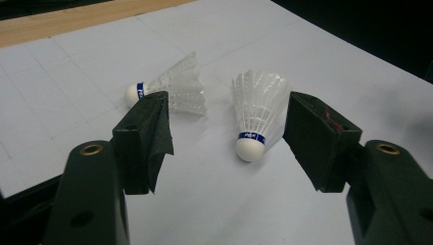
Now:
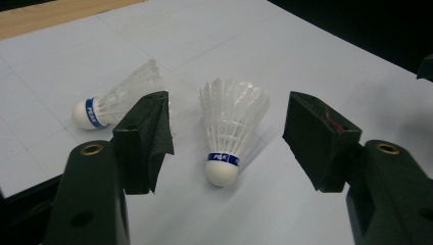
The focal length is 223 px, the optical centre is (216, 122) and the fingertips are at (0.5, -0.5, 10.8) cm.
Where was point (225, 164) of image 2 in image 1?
[254, 142]
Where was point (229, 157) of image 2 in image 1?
[258, 136]
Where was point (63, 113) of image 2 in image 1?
[114, 95]
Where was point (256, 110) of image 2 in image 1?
[282, 98]
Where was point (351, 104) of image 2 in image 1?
[363, 104]
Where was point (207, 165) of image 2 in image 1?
[238, 143]
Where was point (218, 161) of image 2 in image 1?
[248, 139]
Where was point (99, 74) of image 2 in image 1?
[141, 65]
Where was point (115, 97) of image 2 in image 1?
[159, 83]
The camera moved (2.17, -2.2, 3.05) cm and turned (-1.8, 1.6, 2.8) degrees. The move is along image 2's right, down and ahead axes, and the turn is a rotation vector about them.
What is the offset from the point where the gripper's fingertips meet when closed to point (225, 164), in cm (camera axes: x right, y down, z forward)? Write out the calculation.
Same point in image 1: (254, 142)
Lens distortion: small
With the camera's turn undone = (254, 142) rotated by (1.8, -1.6, -2.8) degrees = (248, 133)
Shift in y = 133 - 164 = -31 px
Pixels from centre = 133 - 122 = 11 px
Depth = (focal length * move down - pixels from centre * move ahead) / shift = (223 * (-2.2) - 11 * 3.05) / (-31) = (-490.6 - 33.55) / (-31) = -524.15 / (-31) = 16.9 cm
Right of the camera = (x - centre x) * depth / focal length = (225 - 216) * 16.9 / 223 = 0.7 cm
Down from the camera = (y - centre y) * depth / focal length = (164 - 122) * 16.9 / 223 = 3.2 cm
Offset = (right, down, depth) - fingertips = (0.7, 3.2, 16.9) - (0.5, -0.5, 10.8) = (0.2, 3.7, 6.1) cm
Would closing now pinch that exact spot? no
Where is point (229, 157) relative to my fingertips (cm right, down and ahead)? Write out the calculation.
Same point in image 1: (258, 136)
Lens distortion: small
With the camera's turn undone = (258, 136) rotated by (1.8, -1.6, -2.8) degrees = (252, 127)
Shift in y = 127 - 157 = -30 px
Pixels from centre = 127 - 122 = 5 px
Depth = (focal length * move down - pixels from centre * move ahead) / shift = (223 * (-2.2) - 5 * 3.05) / (-30) = (-490.6 - 15.25) / (-30) = -505.85 / (-30) = 16.9 cm
Right of the camera = (x - centre x) * depth / focal length = (229 - 216) * 16.9 / 223 = 1.0 cm
Down from the camera = (y - centre y) * depth / focal length = (157 - 122) * 16.9 / 223 = 2.7 cm
Offset = (right, down, depth) - fingertips = (1.0, 2.7, 16.9) - (0.5, -0.5, 10.8) = (0.5, 3.2, 6.1) cm
Would closing now pinch that exact spot? no
